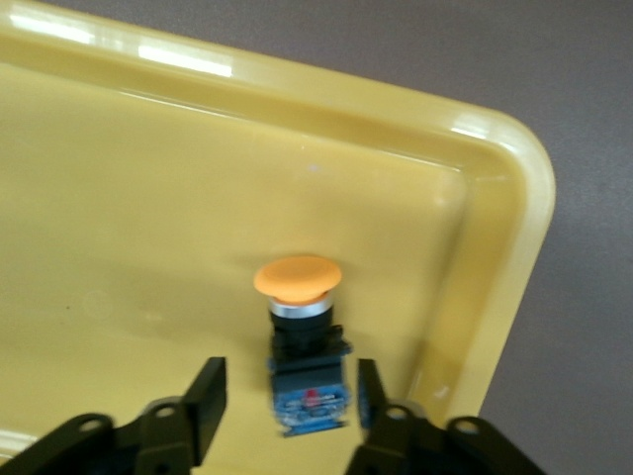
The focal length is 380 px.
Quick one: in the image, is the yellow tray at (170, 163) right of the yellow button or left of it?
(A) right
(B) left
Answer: (B) left
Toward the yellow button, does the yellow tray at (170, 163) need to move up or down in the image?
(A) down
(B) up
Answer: (A) down
